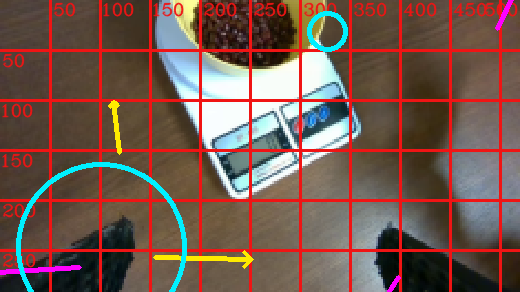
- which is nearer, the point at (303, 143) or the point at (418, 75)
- Should be the point at (303, 143).
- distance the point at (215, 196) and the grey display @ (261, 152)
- About 6.4 cm, straight-line.
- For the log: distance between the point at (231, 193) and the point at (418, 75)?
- That's roughly 25.9 cm.
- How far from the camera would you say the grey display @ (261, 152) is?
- It's 25.2 cm away.
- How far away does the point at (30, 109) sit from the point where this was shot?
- Depth: 24.2 cm.
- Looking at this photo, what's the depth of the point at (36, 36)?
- Roughly 25.2 cm from the viewpoint.
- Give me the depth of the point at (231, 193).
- About 24.4 cm from the camera.
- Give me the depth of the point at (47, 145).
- The depth is 24.0 cm.
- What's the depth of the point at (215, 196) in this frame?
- The point at (215, 196) sits about 25.7 cm away.
